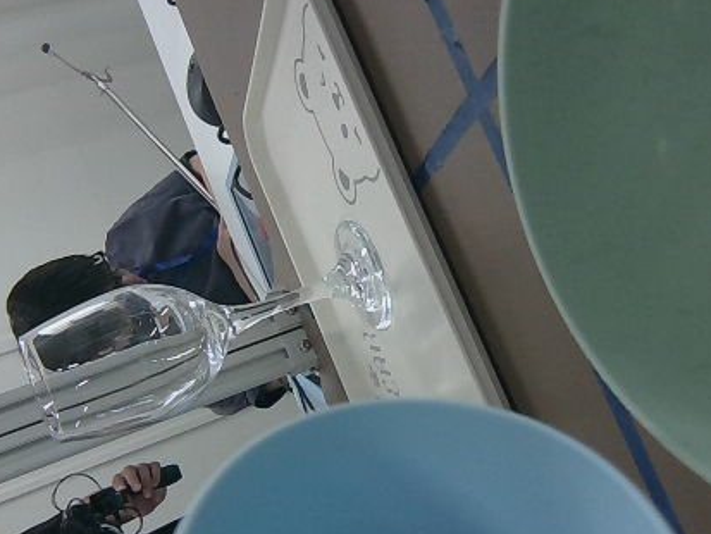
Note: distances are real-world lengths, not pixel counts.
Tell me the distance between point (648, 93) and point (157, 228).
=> 151.7 cm
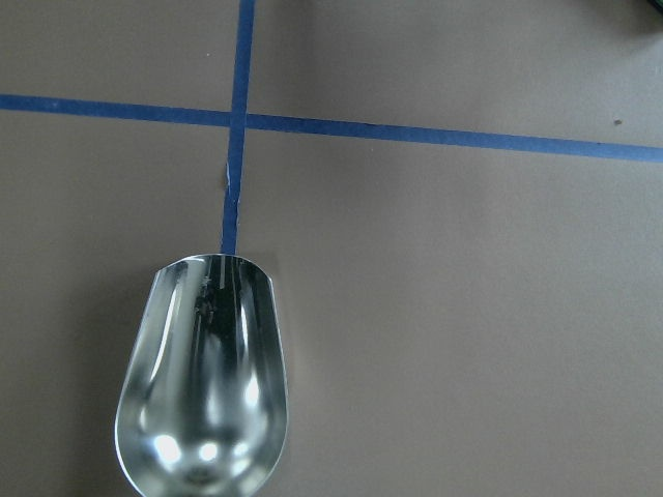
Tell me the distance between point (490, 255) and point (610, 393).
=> 12.9 cm
